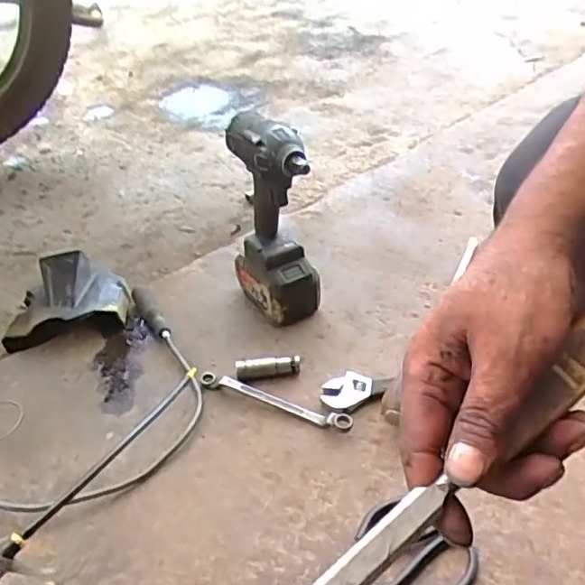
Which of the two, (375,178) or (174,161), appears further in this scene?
(174,161)

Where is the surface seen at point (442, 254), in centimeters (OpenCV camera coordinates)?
(22.7, -5.8, 88.7)

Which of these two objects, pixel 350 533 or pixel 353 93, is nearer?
pixel 350 533

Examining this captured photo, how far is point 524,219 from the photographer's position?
291 millimetres

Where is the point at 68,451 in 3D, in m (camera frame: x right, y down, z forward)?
(-0.249, 0.177, 0.652)

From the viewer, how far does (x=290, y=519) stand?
1.868 ft

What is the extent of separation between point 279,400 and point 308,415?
0.130 feet

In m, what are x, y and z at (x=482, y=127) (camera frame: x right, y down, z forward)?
(0.407, -0.353, 1.258)

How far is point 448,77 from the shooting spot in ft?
5.18

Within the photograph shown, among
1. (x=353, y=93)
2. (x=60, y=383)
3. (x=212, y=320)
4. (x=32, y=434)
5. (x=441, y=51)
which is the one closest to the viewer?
(x=32, y=434)

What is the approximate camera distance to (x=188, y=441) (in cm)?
65.1

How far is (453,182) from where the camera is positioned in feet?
3.54

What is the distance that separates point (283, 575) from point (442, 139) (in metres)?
0.99

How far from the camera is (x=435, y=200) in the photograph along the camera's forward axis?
101.8 centimetres

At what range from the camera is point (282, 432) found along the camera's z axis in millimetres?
654

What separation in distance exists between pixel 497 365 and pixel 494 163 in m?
0.93

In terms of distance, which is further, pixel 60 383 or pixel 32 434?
pixel 60 383

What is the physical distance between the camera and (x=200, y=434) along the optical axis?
65.8cm

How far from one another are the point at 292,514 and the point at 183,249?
0.55 m

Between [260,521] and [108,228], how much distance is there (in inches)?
26.10

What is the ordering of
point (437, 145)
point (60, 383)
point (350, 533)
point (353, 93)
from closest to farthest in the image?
point (350, 533)
point (60, 383)
point (437, 145)
point (353, 93)

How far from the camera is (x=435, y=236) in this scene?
3.057 ft

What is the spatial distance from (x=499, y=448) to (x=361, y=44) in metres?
1.79
